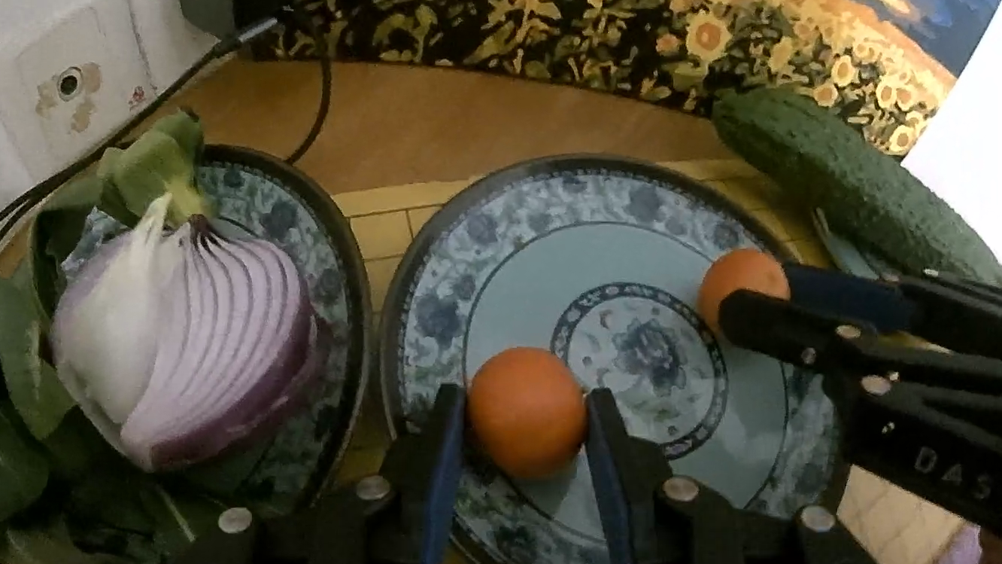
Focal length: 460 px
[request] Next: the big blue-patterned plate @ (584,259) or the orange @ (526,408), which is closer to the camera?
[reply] The orange
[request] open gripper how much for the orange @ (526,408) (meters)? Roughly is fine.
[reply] 0.03 meters
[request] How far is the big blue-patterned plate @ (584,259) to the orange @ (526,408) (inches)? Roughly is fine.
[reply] 3 inches
